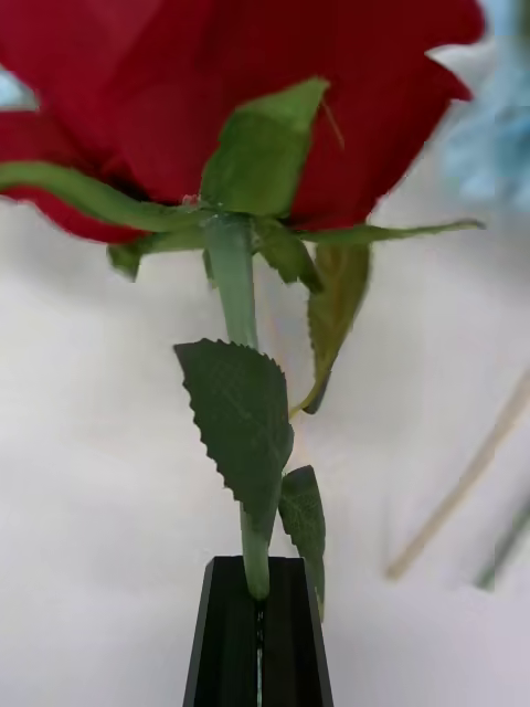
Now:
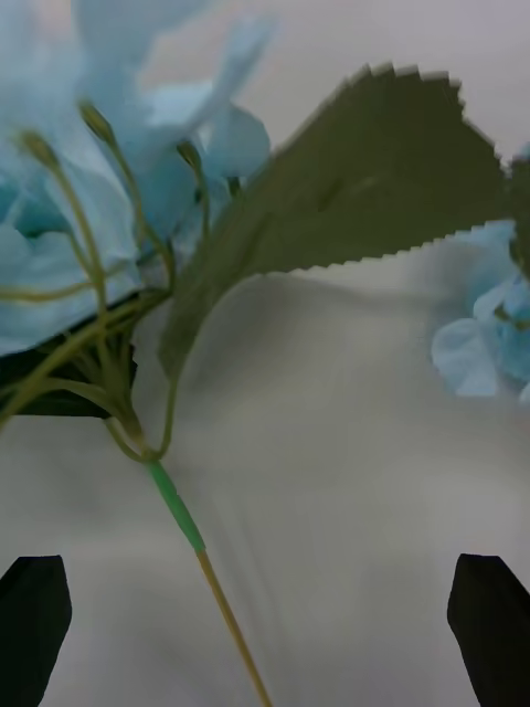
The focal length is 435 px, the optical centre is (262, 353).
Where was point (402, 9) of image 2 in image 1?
out of view
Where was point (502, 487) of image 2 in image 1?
[500, 286]
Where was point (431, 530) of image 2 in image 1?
[428, 309]
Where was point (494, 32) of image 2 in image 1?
out of view
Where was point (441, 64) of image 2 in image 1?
out of view
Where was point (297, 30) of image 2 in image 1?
out of view
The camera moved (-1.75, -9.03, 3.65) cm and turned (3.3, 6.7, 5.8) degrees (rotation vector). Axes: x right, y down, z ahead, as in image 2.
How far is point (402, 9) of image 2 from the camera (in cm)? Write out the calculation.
Match in image 1: out of view, so can't triangulate
Depth by eye ≈ 18.9 cm
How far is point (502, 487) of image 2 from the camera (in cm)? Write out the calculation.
Match in image 1: (500, 286)
Lens distortion: small
Without the rotation = (500, 286) rotated by (-3.3, -6.7, -5.8) degrees = (430, 295)
Parallax in y = 295 - 487 = -192 px
Pixels from centre = 295 - 353 = -58 px
Depth = (focal length * move down - pixels from centre * move ahead) / parallax = (435 * (-9.03) - (-58) * 3.65) / (-192) = (-3928.05 - (-211.7)) / (-192) = -3716.35 / (-192) = 19.4 cm
